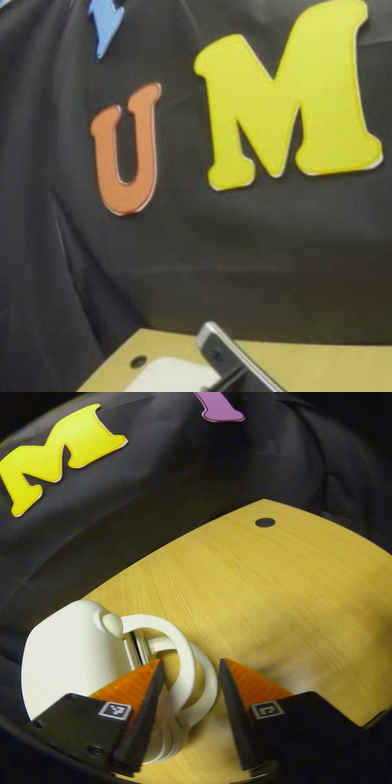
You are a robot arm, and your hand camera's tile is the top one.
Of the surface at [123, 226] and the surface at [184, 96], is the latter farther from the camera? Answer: no
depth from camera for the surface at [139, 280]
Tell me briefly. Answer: The surface at [139, 280] sits about 95.9 centimetres away.
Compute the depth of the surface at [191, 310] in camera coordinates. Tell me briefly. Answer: About 88.5 centimetres from the camera.
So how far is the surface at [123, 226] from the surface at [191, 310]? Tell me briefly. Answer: Just about 25.5 centimetres.
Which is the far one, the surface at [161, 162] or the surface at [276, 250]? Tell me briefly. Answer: The surface at [161, 162] is the farther one.
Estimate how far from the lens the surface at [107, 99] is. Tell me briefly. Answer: About 91.8 centimetres.
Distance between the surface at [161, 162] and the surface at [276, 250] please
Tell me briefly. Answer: 30.0 centimetres or so.
